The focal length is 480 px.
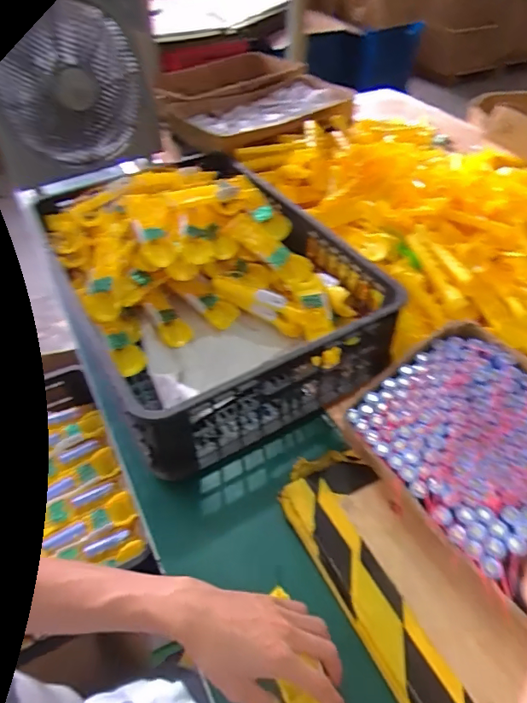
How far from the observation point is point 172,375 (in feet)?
2.273

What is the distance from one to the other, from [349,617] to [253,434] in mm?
253

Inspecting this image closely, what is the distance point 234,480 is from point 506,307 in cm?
49.0

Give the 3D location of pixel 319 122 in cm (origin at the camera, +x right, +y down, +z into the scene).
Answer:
(12.4, -50.9, 106.0)

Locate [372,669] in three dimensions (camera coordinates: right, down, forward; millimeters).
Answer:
(109, 317, 476)

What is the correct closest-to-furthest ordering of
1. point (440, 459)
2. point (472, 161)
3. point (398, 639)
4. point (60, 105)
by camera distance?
point (398, 639) < point (440, 459) < point (60, 105) < point (472, 161)

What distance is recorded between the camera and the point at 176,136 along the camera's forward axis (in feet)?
3.503

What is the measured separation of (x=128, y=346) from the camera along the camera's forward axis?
75.7 centimetres

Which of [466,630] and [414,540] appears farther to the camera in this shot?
[414,540]

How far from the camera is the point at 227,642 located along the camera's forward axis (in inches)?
16.24

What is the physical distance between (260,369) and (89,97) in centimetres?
80.4

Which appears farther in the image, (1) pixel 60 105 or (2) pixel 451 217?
(1) pixel 60 105

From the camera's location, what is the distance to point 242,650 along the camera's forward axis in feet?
1.346

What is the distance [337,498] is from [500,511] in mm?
182

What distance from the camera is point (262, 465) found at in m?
0.638

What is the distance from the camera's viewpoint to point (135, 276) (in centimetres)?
79.6

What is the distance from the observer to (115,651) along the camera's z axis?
28.60 inches

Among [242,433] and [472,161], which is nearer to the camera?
[242,433]

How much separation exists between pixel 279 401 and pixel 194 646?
1.121 ft

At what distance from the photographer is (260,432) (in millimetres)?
665

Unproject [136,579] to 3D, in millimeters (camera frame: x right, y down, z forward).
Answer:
(-122, 218, 455)

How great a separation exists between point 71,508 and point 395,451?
53.2 centimetres

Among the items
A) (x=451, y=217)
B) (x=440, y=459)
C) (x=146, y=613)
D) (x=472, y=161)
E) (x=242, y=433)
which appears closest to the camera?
(x=146, y=613)
